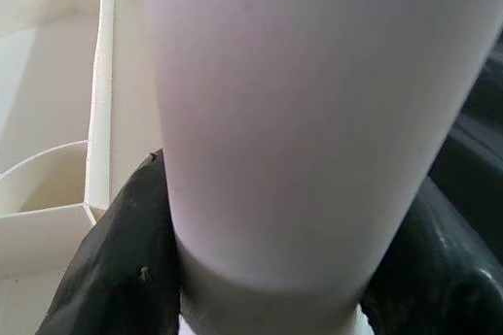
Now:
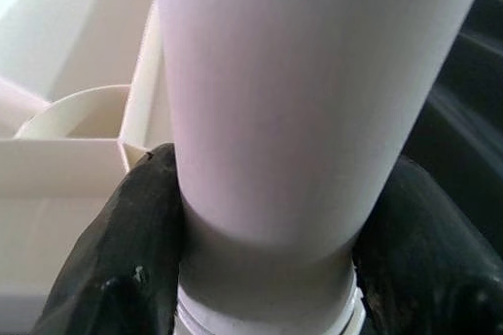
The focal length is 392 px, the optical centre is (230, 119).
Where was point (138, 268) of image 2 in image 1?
on the gripper
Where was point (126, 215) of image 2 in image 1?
on the gripper
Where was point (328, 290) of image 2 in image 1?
on the gripper
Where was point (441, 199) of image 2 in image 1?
on the gripper
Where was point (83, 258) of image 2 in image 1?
on the gripper
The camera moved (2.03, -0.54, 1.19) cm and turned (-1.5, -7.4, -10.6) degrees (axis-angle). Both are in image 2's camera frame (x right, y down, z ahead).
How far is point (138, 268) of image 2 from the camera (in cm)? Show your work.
In image 1: it moves with the camera, so can't triangulate
Depth: about 5.7 cm
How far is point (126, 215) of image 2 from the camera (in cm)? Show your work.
In image 1: it moves with the camera, so can't triangulate
Depth: about 6.4 cm
